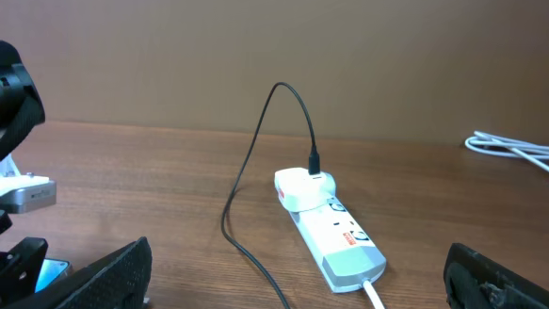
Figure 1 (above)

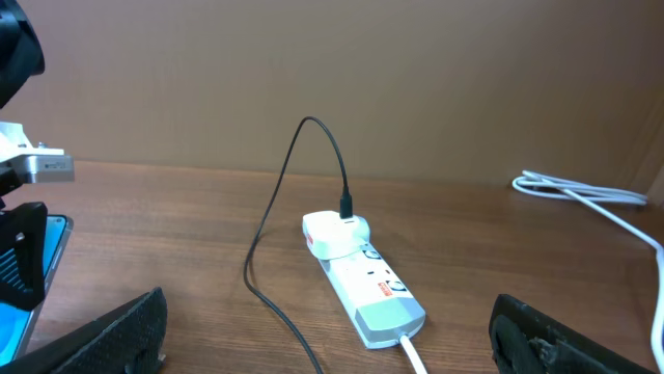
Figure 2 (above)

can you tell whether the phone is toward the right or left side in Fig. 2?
Left

